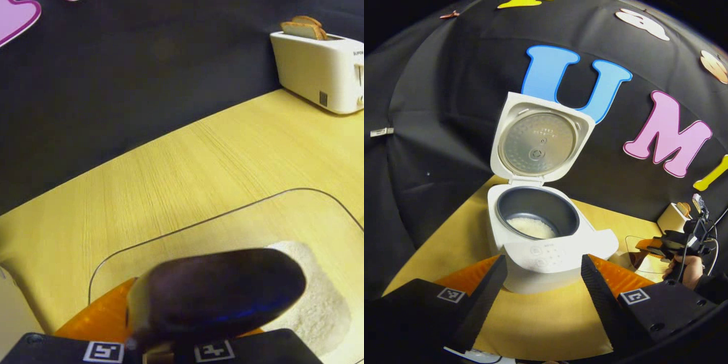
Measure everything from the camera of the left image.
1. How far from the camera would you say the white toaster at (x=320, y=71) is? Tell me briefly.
The white toaster at (x=320, y=71) has a depth from the camera of 13.2 inches.
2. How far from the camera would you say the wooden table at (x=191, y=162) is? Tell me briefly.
The wooden table at (x=191, y=162) has a depth from the camera of 16.1 inches.
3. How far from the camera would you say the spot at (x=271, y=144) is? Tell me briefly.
The spot at (x=271, y=144) has a depth from the camera of 15.0 inches.
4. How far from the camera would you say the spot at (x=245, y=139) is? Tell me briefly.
The spot at (x=245, y=139) has a depth from the camera of 16.2 inches.
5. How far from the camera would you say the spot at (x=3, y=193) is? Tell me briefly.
The spot at (x=3, y=193) has a depth from the camera of 15.8 inches.
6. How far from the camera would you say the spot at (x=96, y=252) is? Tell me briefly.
The spot at (x=96, y=252) has a depth from the camera of 12.8 inches.
